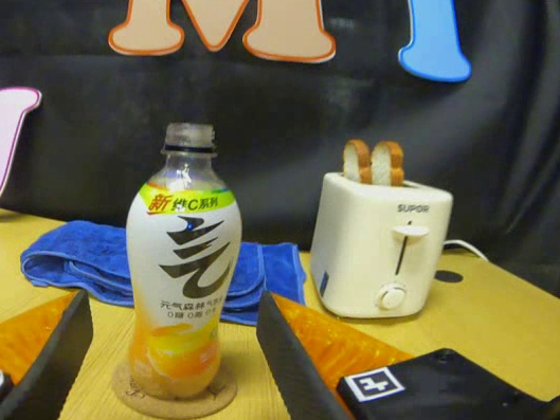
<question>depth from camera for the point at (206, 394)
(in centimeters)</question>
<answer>23.0 cm.</answer>
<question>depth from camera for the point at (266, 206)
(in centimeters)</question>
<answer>61.0 cm.</answer>
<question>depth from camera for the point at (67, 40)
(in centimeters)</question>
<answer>45.5 cm.</answer>
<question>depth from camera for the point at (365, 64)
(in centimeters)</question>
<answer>53.3 cm.</answer>
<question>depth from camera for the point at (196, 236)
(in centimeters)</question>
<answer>15.2 cm.</answer>
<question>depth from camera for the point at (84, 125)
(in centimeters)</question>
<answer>52.4 cm.</answer>
